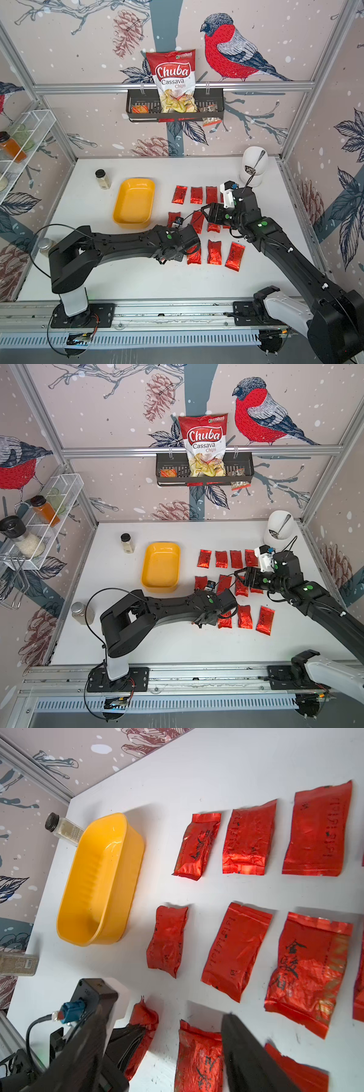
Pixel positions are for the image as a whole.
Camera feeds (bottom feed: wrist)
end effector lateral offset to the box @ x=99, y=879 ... 0.15 metres to the left.
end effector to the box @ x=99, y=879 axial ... 0.40 metres.
